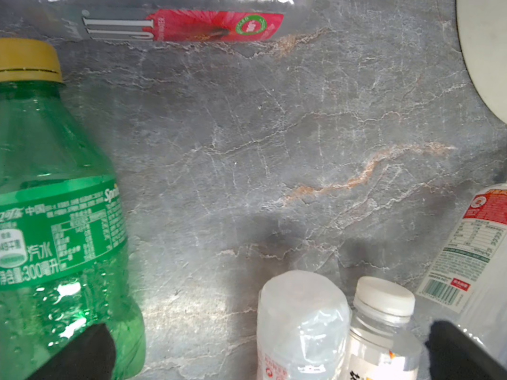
The green bottle at (x=41, y=217), left or right of the fingertips, and how much (inches)? Roughly is fine. Return JSON. Positive means right.
Answer: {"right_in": -3}
Moving forward 0.8 inches along where it's aimed, does the hand stay short of the green bottle at (x=41, y=217)? Return JSON.
Answer: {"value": true}
Up or down, going by the wrist camera, to point the end effector at the green bottle at (x=41, y=217)? Return JSON.
Answer: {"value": "up"}
